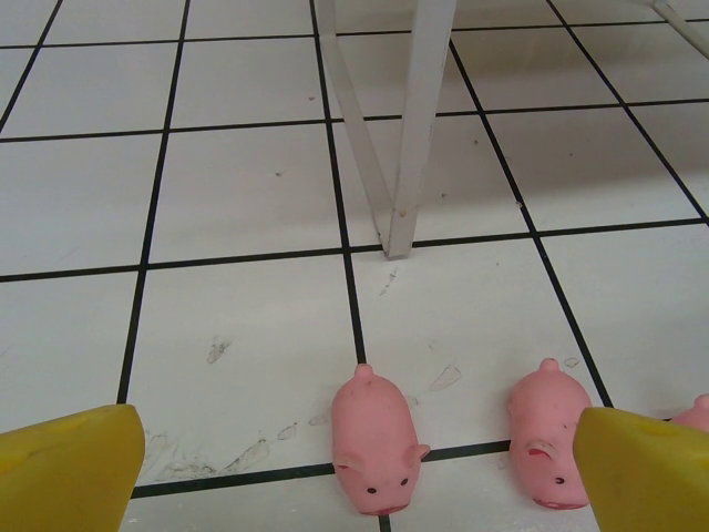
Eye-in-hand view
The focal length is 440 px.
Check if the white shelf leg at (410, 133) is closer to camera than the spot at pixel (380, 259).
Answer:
yes
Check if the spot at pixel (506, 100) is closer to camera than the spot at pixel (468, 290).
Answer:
no
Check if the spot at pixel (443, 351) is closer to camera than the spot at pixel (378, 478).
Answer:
no
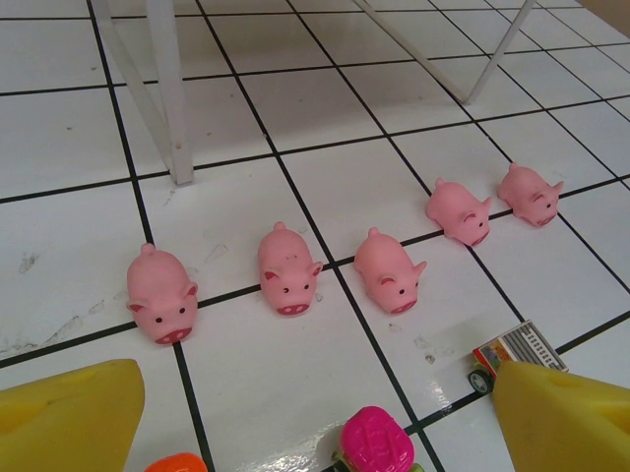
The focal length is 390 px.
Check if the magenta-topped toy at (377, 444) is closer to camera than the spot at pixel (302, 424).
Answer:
yes
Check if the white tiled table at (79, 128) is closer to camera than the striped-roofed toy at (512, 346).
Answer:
no
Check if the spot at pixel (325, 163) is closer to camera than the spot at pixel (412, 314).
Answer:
no
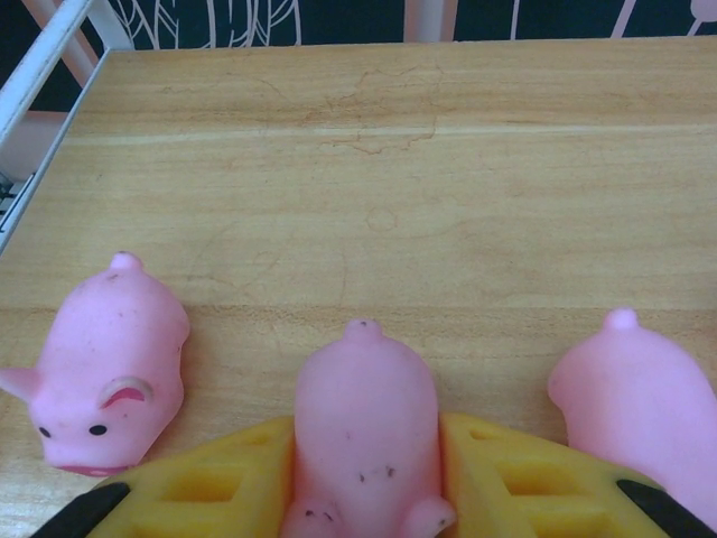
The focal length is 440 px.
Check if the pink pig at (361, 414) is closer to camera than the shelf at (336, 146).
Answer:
yes
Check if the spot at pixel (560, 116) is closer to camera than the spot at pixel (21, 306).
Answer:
no
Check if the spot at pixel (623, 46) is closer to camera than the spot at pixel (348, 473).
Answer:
no
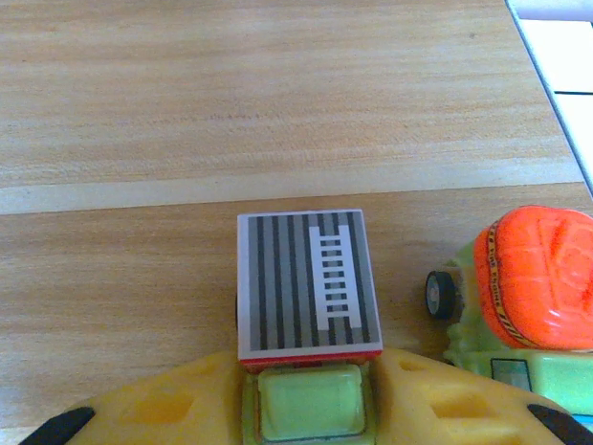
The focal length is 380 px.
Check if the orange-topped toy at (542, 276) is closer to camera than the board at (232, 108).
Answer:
yes
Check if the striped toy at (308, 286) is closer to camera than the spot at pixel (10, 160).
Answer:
yes
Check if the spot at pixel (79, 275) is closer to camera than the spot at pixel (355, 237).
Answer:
no
